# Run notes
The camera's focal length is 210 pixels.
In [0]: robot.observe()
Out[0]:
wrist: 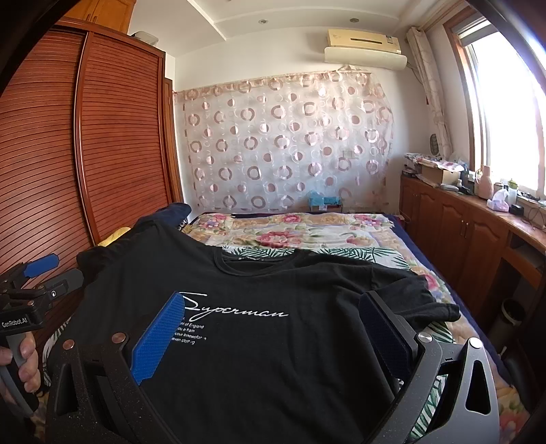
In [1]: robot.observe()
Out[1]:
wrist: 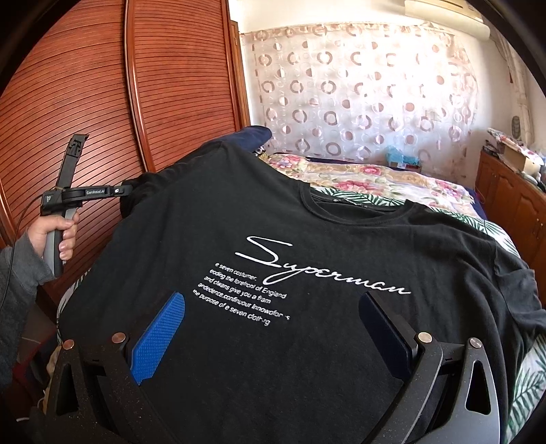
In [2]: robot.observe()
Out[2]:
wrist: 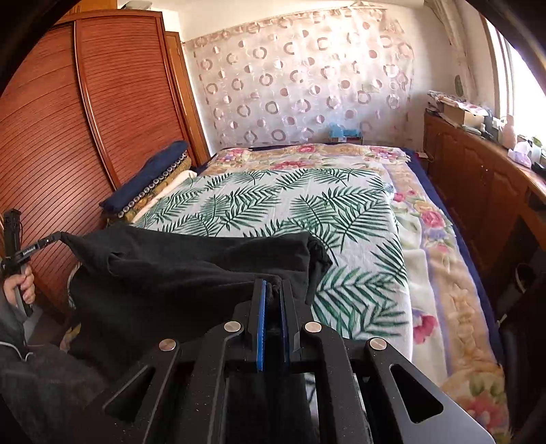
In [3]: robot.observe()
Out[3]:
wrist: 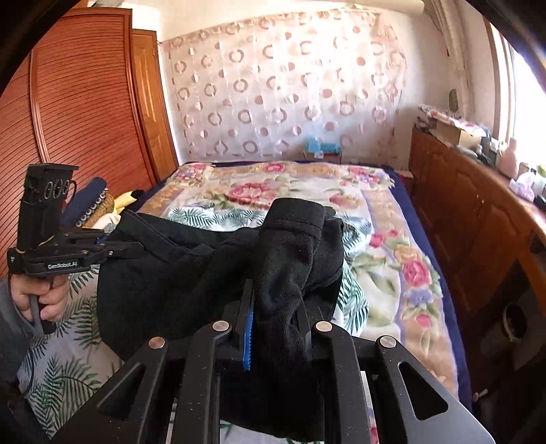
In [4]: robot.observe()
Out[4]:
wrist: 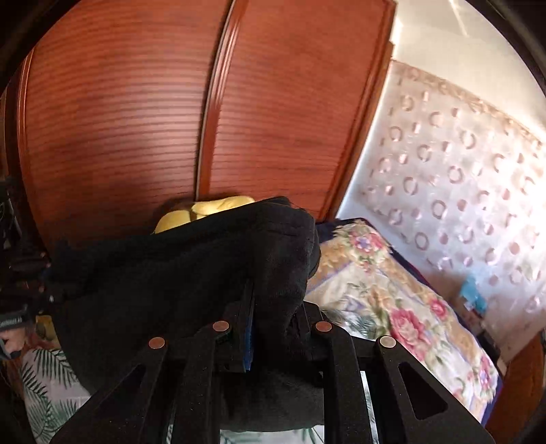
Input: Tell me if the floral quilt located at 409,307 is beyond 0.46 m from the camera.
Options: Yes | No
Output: Yes
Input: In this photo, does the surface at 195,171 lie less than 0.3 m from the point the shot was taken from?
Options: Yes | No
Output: No
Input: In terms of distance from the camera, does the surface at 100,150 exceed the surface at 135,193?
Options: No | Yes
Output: No
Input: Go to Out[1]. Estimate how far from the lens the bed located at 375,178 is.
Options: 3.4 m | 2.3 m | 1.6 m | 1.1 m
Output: 1.1 m
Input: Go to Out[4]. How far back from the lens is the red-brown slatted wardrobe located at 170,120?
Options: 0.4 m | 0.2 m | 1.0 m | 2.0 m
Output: 0.4 m
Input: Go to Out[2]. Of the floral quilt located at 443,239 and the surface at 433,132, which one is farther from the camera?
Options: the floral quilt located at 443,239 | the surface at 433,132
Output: the surface at 433,132
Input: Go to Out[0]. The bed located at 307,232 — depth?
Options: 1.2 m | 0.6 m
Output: 1.2 m
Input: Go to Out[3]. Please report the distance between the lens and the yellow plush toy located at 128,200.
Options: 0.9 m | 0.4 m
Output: 0.9 m
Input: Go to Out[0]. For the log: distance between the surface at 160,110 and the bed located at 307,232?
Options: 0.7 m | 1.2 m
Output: 1.2 m
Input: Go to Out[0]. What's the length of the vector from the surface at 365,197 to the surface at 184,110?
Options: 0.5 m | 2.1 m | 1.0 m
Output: 2.1 m
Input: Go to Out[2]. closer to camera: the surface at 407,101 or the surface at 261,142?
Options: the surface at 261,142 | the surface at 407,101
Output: the surface at 407,101
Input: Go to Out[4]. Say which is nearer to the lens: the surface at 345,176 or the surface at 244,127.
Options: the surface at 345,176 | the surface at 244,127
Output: the surface at 244,127
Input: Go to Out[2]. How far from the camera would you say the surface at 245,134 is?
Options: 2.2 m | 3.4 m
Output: 2.2 m
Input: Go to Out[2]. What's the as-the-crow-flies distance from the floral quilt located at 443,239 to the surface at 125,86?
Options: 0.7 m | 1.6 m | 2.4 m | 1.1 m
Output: 1.6 m
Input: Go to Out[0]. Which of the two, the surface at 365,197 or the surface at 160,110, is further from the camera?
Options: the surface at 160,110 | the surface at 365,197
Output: the surface at 365,197
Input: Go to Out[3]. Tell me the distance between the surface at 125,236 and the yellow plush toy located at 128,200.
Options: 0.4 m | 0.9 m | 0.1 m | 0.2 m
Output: 0.9 m
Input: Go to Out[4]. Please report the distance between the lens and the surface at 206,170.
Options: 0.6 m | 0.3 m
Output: 0.6 m
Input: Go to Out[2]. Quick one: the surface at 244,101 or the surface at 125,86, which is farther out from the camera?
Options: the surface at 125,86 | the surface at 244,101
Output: the surface at 244,101
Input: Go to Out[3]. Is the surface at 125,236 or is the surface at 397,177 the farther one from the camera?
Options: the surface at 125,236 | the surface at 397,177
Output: the surface at 397,177
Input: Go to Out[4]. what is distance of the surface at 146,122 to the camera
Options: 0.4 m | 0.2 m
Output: 0.4 m
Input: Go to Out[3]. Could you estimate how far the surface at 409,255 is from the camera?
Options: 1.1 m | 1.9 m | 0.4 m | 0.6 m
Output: 0.6 m
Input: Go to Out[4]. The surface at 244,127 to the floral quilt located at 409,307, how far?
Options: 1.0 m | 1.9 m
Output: 1.0 m
